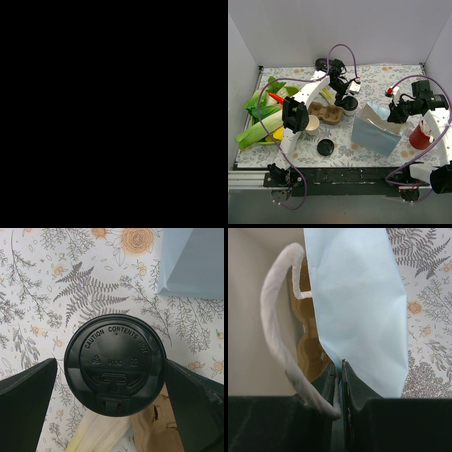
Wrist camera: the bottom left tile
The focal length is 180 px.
1. What's the range from the camera to the black dome lid at (115,362)?
[a] 14 cm [b] 25 cm
a
